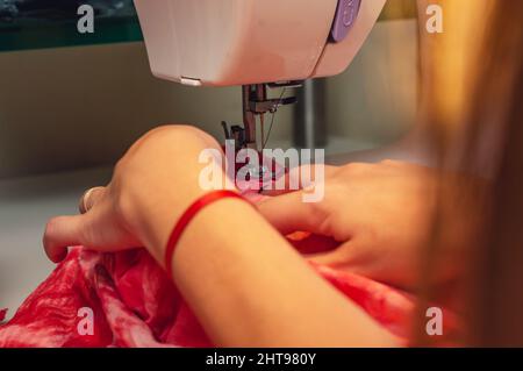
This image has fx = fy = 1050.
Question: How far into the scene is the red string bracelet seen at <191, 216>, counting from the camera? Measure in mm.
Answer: Around 633 mm

